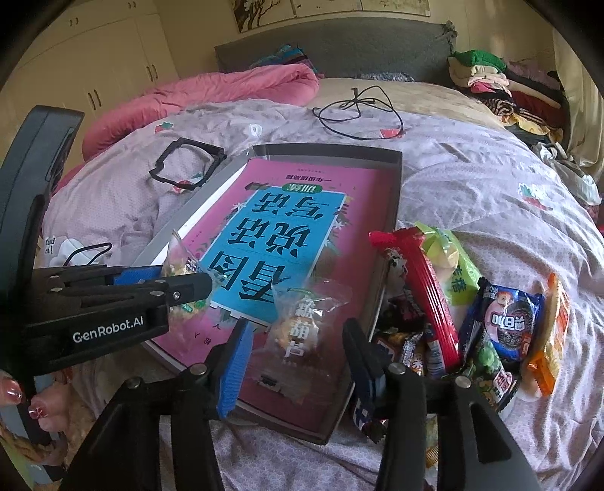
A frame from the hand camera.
nearer to lens (the spot at (368, 291) / the spot at (338, 407)) - The spot at (338, 407)
depth to the spot at (300, 223) - 22.7 centimetres
the spot at (445, 278) depth from viewpoint - 14.7 centimetres
the spot at (469, 127) depth value - 37.7 centimetres
the spot at (421, 103) / the spot at (368, 291) distance - 85.7 centimetres
